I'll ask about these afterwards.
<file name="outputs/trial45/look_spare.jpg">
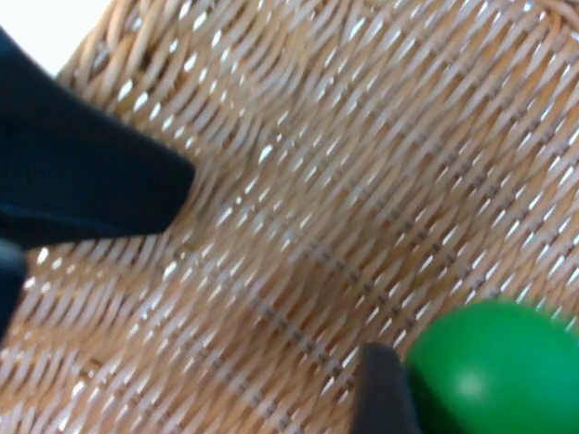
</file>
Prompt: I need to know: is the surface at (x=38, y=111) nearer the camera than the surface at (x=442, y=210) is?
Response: yes

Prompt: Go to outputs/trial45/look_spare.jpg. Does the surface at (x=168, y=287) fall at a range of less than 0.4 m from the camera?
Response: yes

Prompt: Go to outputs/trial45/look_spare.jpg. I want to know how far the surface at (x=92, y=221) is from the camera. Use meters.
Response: 0.143 m

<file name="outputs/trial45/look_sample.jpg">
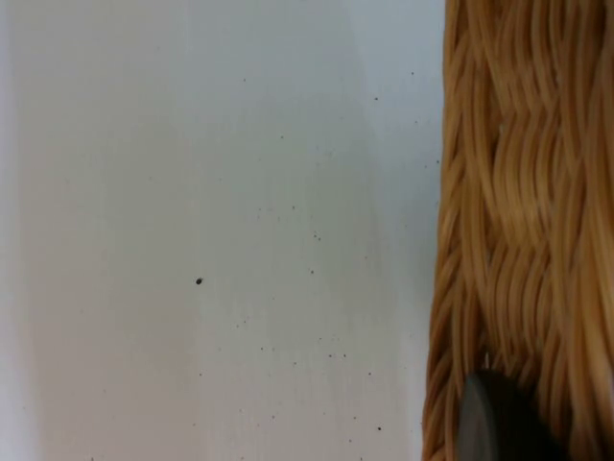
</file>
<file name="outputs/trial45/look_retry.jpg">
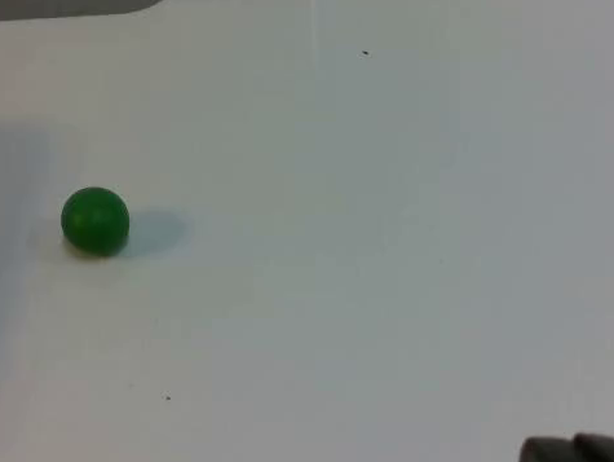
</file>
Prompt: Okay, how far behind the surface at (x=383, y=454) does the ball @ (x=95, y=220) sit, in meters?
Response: 0.076 m

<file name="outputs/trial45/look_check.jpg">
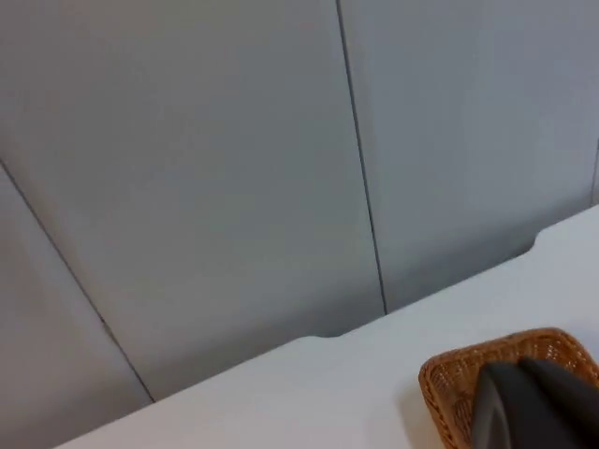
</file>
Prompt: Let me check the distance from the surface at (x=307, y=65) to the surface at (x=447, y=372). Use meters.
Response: 0.404 m

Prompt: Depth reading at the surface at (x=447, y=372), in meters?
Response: 0.707 m

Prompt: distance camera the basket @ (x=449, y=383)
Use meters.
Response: 0.709 m

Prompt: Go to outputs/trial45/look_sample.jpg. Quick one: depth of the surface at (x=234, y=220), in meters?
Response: 0.229 m

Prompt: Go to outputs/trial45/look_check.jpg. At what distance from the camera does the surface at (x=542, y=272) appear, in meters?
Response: 0.869 m

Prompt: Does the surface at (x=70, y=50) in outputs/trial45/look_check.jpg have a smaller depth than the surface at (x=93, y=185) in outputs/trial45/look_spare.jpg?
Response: no

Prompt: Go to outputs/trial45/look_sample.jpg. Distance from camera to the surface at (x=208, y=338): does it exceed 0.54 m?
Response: no

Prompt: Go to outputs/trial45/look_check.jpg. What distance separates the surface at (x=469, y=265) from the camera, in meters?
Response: 0.969 m

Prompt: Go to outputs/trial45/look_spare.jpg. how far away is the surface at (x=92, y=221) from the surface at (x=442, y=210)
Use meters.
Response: 0.107 m

